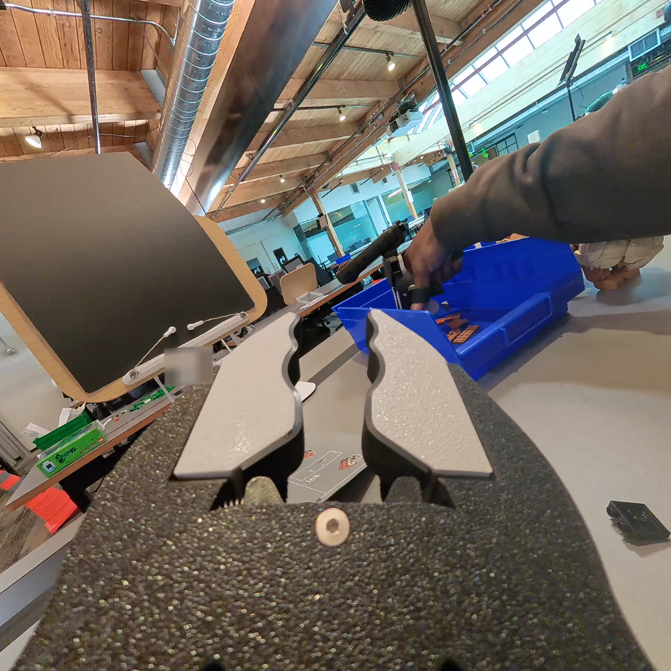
Operator: Determine whether point 139,57 or point 438,483 is closer to the camera. Reply in plain English.
Robot: Point 438,483 is closer to the camera.
Operator: From point 368,614, how far is point 139,57? Reply in plain English.
Robot: The distance is about 432.8 centimetres.
Operator: What is the distance between point 77,445 and point 491,463, measured point to point? Reply in plain English.
Robot: Close to 174.1 centimetres.
Operator: Which one is closer to the lens, point 368,614 or point 491,463, in this image? Reply in plain English.
Robot: That's point 368,614.
Operator: How much distance separates the camera from point 77,445? Reply in plain English.
Robot: Roughly 125.3 centimetres from the viewpoint.
